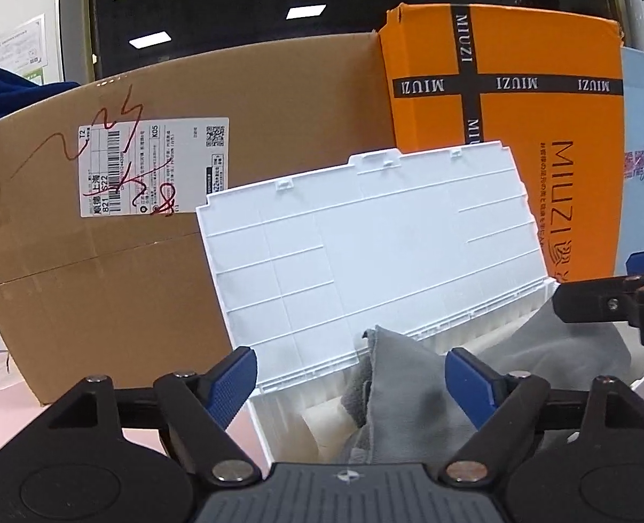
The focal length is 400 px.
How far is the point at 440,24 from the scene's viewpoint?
0.231m

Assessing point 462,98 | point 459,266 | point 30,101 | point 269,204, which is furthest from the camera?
point 30,101

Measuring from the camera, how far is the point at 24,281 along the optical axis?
0.953 ft

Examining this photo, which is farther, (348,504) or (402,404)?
(402,404)

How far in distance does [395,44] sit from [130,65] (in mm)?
4047

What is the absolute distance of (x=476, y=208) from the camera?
23.5cm

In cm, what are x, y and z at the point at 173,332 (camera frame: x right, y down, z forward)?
(-13.5, 6.4, 34.2)

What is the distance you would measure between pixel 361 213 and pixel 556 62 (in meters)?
0.202

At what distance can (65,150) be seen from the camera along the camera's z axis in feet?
0.890

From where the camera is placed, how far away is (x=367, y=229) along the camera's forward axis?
217 mm

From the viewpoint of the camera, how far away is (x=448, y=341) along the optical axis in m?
0.220

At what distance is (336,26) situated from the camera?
3417mm

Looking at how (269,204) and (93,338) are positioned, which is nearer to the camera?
(269,204)

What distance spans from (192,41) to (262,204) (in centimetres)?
378.2

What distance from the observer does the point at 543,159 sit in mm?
270

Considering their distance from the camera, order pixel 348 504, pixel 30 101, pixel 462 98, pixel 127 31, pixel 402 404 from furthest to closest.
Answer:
pixel 127 31
pixel 30 101
pixel 462 98
pixel 402 404
pixel 348 504

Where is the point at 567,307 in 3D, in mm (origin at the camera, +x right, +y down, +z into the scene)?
(108, 20, 152)

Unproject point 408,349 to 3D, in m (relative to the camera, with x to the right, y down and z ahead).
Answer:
(0.041, 0.043, 0.186)

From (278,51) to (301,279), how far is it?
194 millimetres

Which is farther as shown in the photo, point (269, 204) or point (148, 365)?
point (148, 365)

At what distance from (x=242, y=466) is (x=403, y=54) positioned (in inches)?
10.22

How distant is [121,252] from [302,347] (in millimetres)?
198

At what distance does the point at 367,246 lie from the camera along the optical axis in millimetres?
216
